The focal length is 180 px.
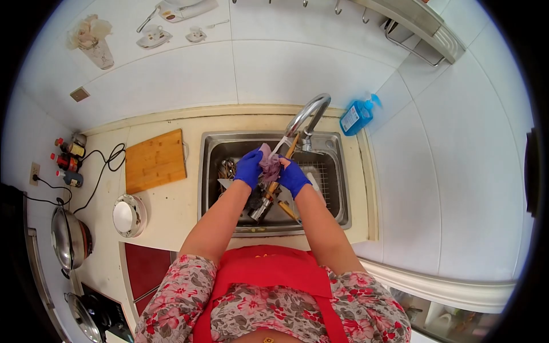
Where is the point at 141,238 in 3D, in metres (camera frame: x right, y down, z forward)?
(-0.573, 0.293, 0.595)

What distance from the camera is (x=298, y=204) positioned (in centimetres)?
45.5

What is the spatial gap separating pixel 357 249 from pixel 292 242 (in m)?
0.33

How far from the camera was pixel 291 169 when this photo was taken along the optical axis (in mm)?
495

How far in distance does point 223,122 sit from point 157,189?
1.331ft

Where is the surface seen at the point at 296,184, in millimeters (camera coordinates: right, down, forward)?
(71, 30, 471)

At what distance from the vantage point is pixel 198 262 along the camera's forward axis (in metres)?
0.27

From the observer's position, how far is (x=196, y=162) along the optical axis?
0.67 m

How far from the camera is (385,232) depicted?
1.850 ft

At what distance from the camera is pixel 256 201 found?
2.471 feet

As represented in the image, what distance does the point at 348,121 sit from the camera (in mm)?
695

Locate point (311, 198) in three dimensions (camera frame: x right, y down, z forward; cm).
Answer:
(10.4, 6.3, 42.7)

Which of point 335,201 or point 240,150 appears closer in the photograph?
point 335,201

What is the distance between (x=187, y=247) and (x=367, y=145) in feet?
2.56

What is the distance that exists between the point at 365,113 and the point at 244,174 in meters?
0.57

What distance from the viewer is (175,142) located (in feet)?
2.22

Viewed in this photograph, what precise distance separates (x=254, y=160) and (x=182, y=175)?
355 millimetres

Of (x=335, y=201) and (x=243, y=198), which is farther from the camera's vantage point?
(x=335, y=201)

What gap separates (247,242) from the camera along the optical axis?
1.972ft

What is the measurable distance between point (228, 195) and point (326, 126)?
0.57m

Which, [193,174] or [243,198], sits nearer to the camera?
[243,198]
